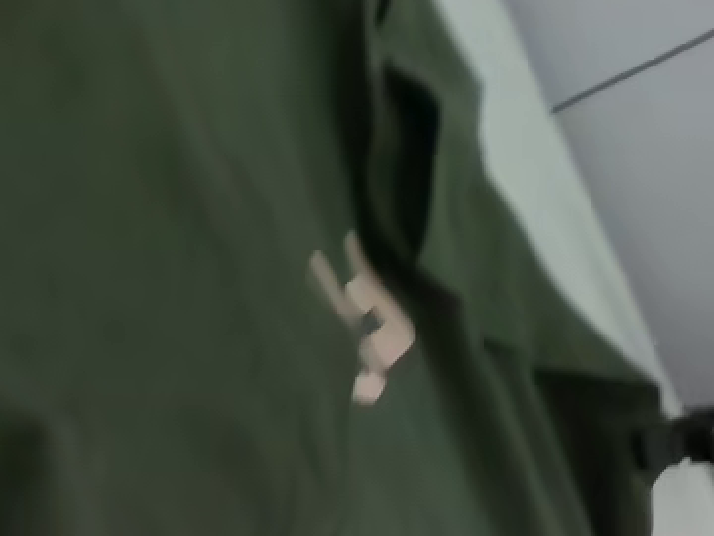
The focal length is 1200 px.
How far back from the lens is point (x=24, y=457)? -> Its depth is about 8.2 in.
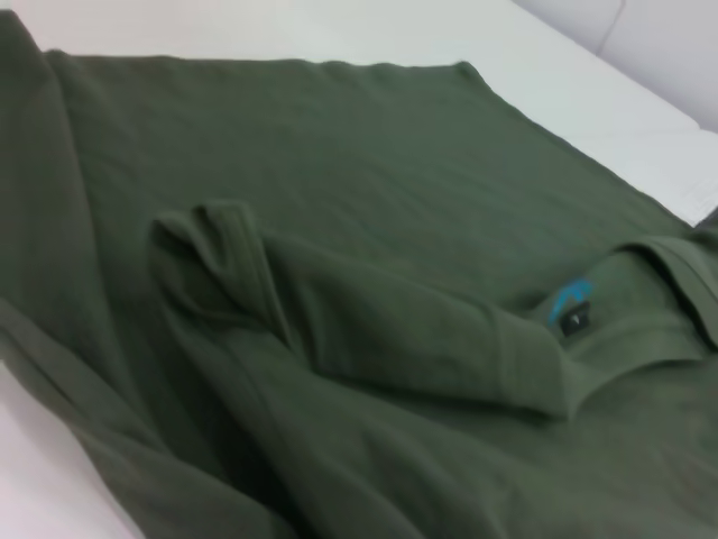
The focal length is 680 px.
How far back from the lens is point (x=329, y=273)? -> Its depth is about 11.3 in.
